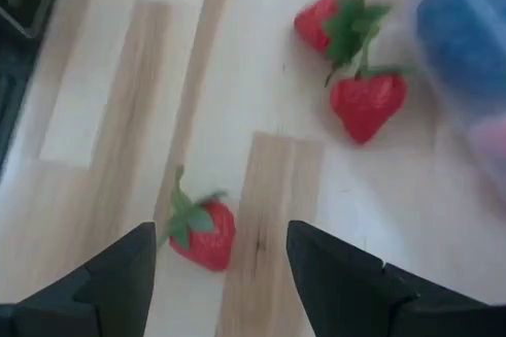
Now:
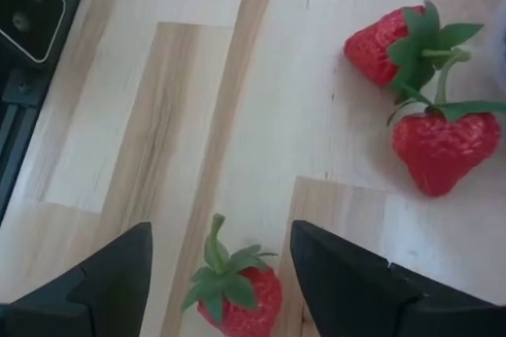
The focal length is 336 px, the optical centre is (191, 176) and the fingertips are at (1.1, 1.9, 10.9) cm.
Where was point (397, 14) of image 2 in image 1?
out of view
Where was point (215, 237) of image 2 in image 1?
[179, 187]
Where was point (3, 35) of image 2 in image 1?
out of view
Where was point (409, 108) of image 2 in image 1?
[342, 72]
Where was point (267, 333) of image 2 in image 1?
[226, 257]
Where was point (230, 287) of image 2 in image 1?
[193, 220]
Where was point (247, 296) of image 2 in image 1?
[207, 225]
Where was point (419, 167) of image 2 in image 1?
[349, 120]
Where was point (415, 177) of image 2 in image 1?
[347, 128]
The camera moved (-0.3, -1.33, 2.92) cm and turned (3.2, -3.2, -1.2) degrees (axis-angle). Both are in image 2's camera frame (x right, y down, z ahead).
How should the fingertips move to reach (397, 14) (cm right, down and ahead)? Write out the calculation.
In image 1: out of view, so can't triangulate
Estimated depth ≈ 13.1 cm
Right of the camera = (x − centre x) × depth / focal length = (397 − 191) × 13.1 / 336 = 8.0 cm
Down from the camera = (y − centre y) × depth / focal length = (14 − 176) × 13.1 / 336 = -6.3 cm
Offset = (right, down, depth) − fingertips = (8.0, -6.3, 13.1) − (1.1, 1.9, 10.9) = (6.9, -8.2, 2.2) cm
Would the fingertips close on that exact spot? no
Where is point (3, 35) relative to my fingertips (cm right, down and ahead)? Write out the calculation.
In image 1: out of view, so can't triangulate
Estimated depth ≈ 15.7 cm
Right of the camera ≈ -8.9 cm
Down from the camera ≈ -6.7 cm
Offset = (right, down, depth) − fingertips = (-8.9, -6.7, 15.7) − (1.1, 1.9, 10.9) = (-10.0, -8.6, 4.8) cm
Would the fingertips close on that exact spot? no
